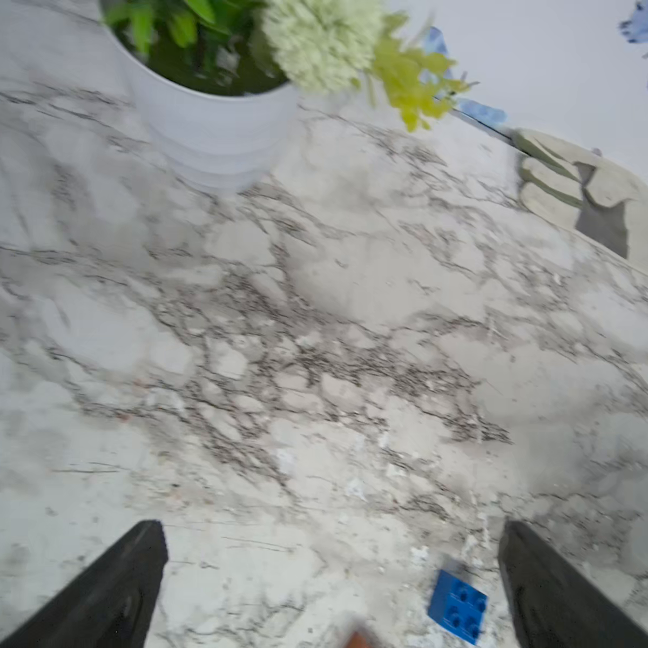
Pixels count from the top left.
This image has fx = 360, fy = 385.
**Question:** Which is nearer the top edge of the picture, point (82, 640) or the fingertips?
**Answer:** The fingertips.

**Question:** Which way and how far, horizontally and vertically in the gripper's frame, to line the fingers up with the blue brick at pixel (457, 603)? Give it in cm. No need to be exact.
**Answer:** 9 cm to the right; 19 cm down.

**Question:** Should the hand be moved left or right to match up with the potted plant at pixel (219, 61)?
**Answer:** Left.

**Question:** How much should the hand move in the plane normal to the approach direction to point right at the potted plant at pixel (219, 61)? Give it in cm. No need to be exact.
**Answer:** 7 cm to the left; 13 cm up.

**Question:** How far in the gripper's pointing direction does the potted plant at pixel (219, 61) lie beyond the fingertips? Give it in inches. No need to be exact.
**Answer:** Roughly 9 in.

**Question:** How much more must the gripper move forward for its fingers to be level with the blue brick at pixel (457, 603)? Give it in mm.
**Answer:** Roughly 87 mm.

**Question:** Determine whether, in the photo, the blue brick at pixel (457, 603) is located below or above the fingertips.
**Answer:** Below.

